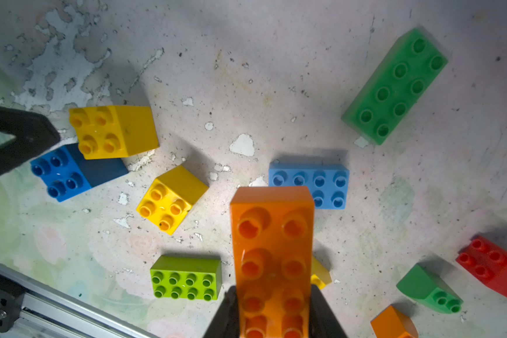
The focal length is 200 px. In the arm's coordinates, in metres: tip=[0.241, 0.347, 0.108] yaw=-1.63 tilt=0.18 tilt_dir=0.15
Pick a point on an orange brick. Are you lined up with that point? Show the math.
Orange brick: pixel (393, 326)
Where the gripper would land: (270, 293)
Gap right in the image: about 0.124 m
Gap up in the image: about -0.114 m
Image right, in the arm's axes = (cos(yaw), sin(yaw)) = (cos(-1.63), sin(-1.63)) = (-0.059, -0.998)
Image up, in the arm's axes = (-sin(yaw), cos(yaw)) = (0.998, -0.059)
Move = gap right * image right + gap up * image up = 0.124 * (-0.059, -0.998) + (-0.114) * (0.998, -0.059) = (-0.121, -0.117) m
New position = tip + move = (0.241, 0.347) + (-0.121, -0.117) = (0.120, 0.230) m
Distance to move = sqrt((-0.121)^2 + (-0.117)^2) = 0.168 m
Lined up (within 0.02 m)? 0.168 >= 0.02, so no
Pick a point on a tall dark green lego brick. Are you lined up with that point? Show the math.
Tall dark green lego brick: pixel (412, 63)
Where the gripper would land: (270, 293)
Gap right in the image: about 0.093 m
Gap up in the image: about 0.109 m
Image right, in the arm's axes = (cos(yaw), sin(yaw)) = (cos(-1.63), sin(-1.63)) = (-0.059, -0.998)
Image up, in the arm's axes = (-sin(yaw), cos(yaw)) = (0.998, -0.059)
Move = gap right * image right + gap up * image up = 0.093 * (-0.059, -0.998) + 0.109 * (0.998, -0.059) = (0.103, -0.099) m
New position = tip + move = (0.241, 0.347) + (0.103, -0.099) = (0.344, 0.248) m
Distance to move = sqrt(0.103^2 + (-0.099)^2) = 0.143 m
Lined up (within 0.02 m)? 0.143 >= 0.02, so no
